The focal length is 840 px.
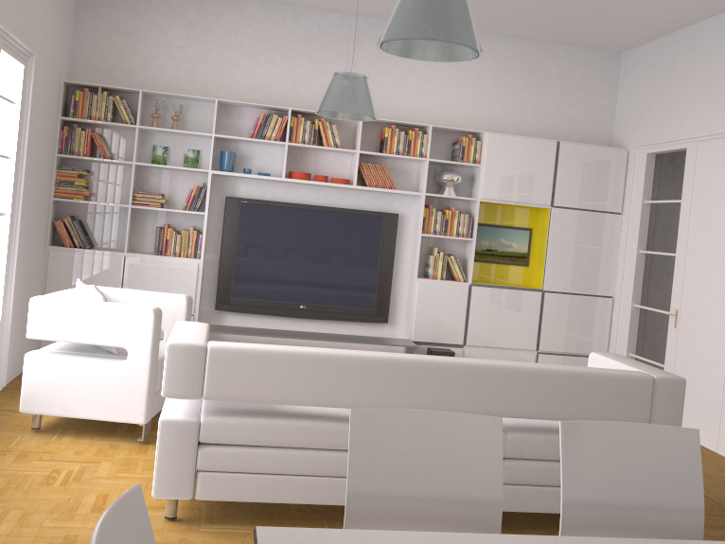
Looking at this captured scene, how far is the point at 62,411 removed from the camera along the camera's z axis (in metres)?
5.18

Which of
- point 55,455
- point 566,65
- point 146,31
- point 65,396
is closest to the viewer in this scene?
point 55,455

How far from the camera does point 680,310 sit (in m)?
7.08

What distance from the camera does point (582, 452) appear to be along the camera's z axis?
103 inches

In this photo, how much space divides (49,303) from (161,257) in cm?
246

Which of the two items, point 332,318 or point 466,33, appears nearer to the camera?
point 466,33

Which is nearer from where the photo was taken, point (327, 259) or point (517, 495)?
point (517, 495)

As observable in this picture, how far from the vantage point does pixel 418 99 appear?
8.23 metres

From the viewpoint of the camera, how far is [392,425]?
8.34 feet

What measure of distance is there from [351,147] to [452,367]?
4.34m

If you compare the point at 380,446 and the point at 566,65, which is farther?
the point at 566,65

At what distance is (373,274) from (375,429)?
5608mm

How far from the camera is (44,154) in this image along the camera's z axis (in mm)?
6953

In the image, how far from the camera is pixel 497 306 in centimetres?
811

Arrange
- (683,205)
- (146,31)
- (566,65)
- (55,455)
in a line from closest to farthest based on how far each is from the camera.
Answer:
(55,455), (683,205), (146,31), (566,65)

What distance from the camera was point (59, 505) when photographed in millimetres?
4068

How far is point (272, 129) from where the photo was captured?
771 cm

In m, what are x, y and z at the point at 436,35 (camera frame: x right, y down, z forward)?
(0.30, -0.97, 3.38)

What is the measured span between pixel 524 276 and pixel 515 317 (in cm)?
52

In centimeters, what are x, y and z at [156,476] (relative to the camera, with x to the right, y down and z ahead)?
(-95, 94, 392)

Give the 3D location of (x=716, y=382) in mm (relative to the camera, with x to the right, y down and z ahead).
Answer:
(2749, 857, 6504)

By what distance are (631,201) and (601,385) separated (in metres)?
4.25

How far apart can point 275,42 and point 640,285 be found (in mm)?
4175
